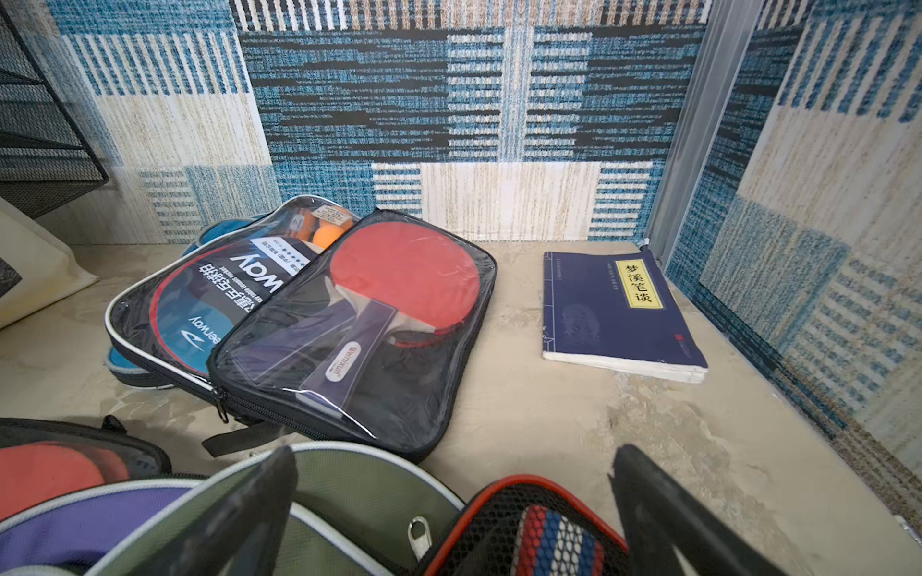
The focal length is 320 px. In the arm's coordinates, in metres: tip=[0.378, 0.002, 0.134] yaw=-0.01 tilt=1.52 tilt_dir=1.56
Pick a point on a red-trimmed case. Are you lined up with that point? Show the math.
Red-trimmed case: pixel (504, 504)
Where the gripper would land if lowered vertically: (458, 563)
Offset right in the image: about 0.019 m
Offset up in the image: about 0.019 m
Image right, in the arm's axes = (cos(yaw), sin(yaw)) = (cos(-0.01), sin(-0.01)) = (1.000, -0.010)
Image up, in the arm's axes = (-sin(yaw), cos(yaw)) = (0.010, 1.000)
Move = offset right * image right + offset up * image up = 0.019 * (1.000, -0.010) + 0.019 * (0.010, 1.000) = (0.019, 0.019) m
Target = tip + move = (0.378, 0.002) + (0.019, 0.019) = (0.397, 0.021) m
Length of the move = sqrt(0.019^2 + 0.019^2) = 0.027 m
Lined up (within 0.02 m)? 0.027 >= 0.02, so no
